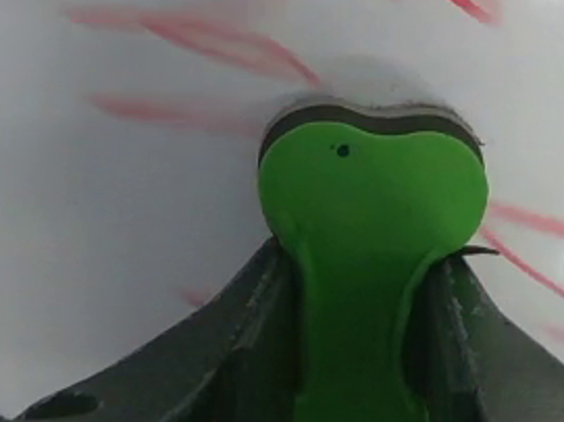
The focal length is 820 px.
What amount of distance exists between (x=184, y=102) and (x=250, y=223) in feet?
0.10

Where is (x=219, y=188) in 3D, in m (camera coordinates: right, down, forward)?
(-0.012, -0.005, 0.169)

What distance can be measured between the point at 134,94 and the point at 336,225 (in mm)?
54

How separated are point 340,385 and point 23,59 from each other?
8.2cm

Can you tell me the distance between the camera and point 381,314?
0.438ft

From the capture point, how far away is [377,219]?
12.6cm

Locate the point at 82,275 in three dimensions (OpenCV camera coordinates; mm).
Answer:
(-41, 13, 181)

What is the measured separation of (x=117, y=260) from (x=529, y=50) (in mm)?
96

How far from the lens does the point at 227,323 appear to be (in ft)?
0.34

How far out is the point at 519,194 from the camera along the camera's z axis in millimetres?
167

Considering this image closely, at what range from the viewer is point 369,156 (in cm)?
12.3

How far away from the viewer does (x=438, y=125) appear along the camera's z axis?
125 mm

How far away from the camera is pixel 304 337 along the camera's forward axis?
0.446 ft

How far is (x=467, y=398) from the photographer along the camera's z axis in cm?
8.0

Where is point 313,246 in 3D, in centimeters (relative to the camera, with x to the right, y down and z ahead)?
(0.5, 0.5, 12.9)

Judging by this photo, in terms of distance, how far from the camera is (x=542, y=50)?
5.95 inches
